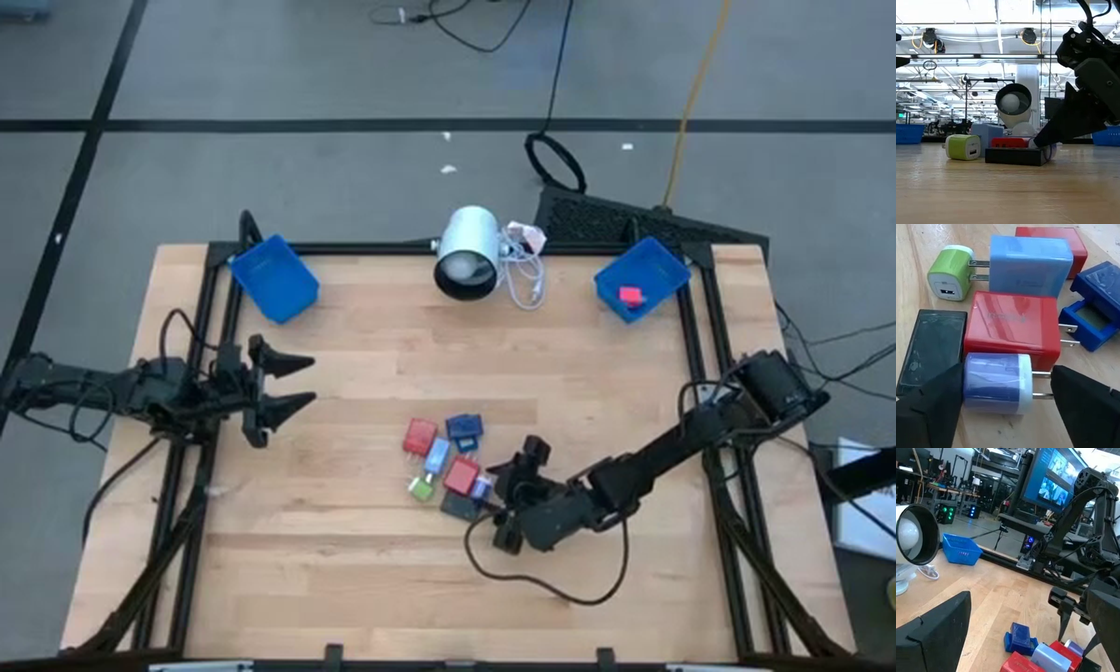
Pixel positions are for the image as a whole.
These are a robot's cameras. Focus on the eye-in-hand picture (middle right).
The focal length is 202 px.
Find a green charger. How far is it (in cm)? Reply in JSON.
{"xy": [950, 280], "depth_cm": 14.8}
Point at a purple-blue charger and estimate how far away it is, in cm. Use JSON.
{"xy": [992, 382], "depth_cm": 10.2}
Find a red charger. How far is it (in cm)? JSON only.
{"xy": [1014, 330], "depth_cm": 12.1}
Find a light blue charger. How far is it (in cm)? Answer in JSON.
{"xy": [1029, 266], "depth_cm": 13.5}
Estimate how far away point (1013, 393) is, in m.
0.099
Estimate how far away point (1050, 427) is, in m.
0.115
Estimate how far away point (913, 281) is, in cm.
18.1
